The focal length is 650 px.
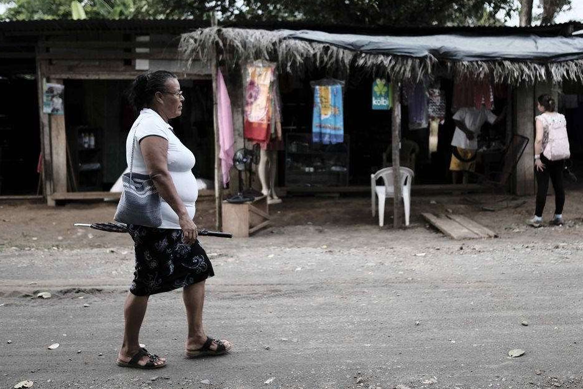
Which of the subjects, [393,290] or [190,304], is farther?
[393,290]

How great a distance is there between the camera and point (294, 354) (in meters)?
3.92

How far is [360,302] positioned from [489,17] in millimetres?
14761

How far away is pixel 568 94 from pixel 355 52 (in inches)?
315

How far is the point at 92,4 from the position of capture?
20.1 m

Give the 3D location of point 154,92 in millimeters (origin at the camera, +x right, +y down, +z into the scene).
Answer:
(-724, -538, 3490)

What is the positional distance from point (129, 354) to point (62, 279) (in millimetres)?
2710

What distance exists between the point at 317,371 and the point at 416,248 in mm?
4222

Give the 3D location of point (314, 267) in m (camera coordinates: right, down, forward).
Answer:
(0.23, 0.74, 6.57)

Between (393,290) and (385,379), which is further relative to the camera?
(393,290)

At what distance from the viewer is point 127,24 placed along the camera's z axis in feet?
34.9

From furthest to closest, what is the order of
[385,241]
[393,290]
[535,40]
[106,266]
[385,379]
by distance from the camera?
[535,40] → [385,241] → [106,266] → [393,290] → [385,379]

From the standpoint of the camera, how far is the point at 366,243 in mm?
8158

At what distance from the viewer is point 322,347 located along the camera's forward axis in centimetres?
403

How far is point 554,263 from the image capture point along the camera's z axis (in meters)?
6.35

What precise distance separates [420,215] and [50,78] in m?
6.72

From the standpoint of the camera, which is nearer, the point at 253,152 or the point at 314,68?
the point at 253,152

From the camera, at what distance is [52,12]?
20049 millimetres

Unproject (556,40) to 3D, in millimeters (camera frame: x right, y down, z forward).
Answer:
(4154, -2415, 10066)

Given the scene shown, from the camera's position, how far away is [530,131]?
1175 centimetres

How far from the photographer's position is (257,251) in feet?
25.0

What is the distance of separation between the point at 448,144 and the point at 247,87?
6.03 m

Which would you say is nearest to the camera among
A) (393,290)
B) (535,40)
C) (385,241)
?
(393,290)
